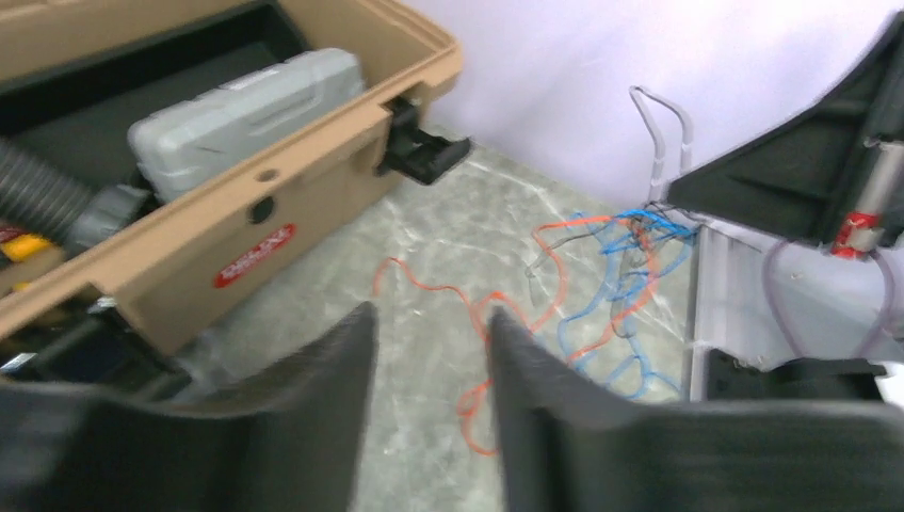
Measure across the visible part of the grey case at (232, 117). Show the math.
Physical span: about 19.4 cm
Opposite edges: (139, 169), (348, 53)
Span in pixels = sqrt((348 - 139)^2 + (169 - 53)^2) = 239 px
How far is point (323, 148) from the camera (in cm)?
30.1
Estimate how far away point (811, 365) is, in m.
0.353
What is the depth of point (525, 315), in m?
0.475
